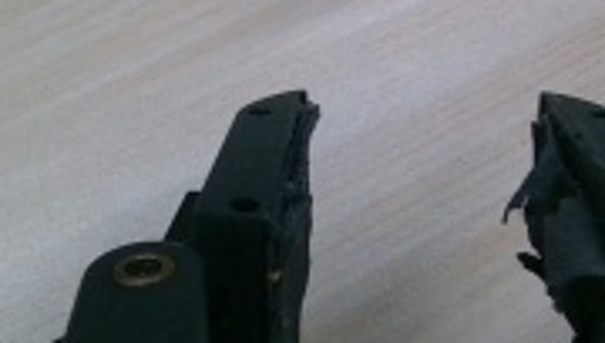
(1) Please tell me the depth of pixel column 273, row 142 as seen from the camera. Round it.
Solution: ~9 centimetres
(2) How far is pixel column 583, row 189 from where the picture was taken? Round it.
Solution: ~9 centimetres
(3) What is the depth value of pixel column 411, row 95? Round it.
Solution: ~16 centimetres
